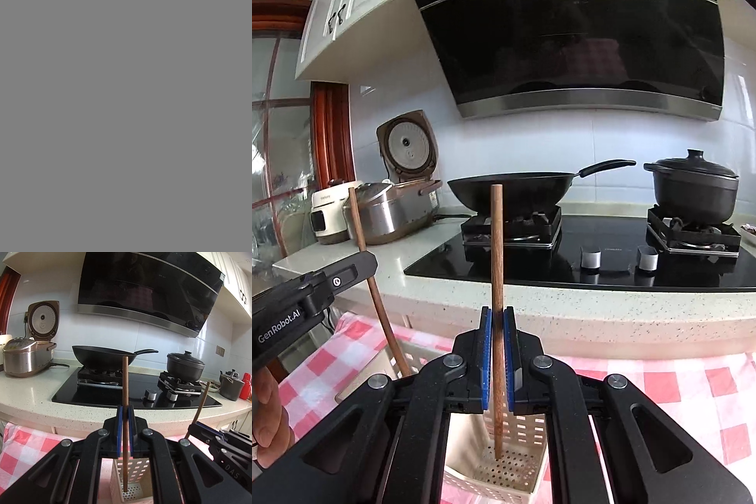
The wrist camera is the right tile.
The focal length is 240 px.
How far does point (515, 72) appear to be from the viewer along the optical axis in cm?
56.3

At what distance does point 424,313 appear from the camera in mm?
362

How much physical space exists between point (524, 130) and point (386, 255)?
606 millimetres

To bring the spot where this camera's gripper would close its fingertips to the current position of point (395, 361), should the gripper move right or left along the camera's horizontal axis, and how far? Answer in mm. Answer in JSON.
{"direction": "left", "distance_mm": 93}

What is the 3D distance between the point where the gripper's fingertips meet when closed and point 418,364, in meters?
0.110

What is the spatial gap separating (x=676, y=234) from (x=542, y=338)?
351 mm

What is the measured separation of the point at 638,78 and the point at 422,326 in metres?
0.842

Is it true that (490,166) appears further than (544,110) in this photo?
Yes

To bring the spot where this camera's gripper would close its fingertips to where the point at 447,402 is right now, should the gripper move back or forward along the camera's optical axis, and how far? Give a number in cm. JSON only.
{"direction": "back", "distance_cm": 6.8}

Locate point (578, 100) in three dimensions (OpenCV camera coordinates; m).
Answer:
(0.229, -0.460, 0.594)

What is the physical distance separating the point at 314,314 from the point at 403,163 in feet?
3.024

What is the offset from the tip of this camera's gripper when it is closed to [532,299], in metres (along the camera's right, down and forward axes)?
(0.042, 0.028, 0.201)

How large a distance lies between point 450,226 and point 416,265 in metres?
0.321

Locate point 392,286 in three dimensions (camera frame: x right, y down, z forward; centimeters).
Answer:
(-20.5, 6.4, 40.1)

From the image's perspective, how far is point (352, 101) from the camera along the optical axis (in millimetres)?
909

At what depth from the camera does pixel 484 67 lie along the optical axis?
0.563 meters

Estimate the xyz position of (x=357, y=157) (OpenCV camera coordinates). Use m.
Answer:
(-0.770, -0.512, 1.029)

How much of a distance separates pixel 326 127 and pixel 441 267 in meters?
1.187

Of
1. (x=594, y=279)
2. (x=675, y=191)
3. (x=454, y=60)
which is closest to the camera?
(x=594, y=279)

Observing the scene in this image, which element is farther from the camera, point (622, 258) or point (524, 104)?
point (524, 104)

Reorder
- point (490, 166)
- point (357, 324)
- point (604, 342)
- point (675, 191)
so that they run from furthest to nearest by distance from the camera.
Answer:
point (490, 166) > point (357, 324) > point (675, 191) > point (604, 342)

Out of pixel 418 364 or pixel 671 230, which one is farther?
pixel 671 230

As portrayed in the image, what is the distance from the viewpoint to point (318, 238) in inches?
29.91

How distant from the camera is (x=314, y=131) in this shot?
850 millimetres

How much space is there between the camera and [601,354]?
0.306m

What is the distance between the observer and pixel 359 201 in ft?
1.961

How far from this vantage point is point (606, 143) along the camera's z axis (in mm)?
694
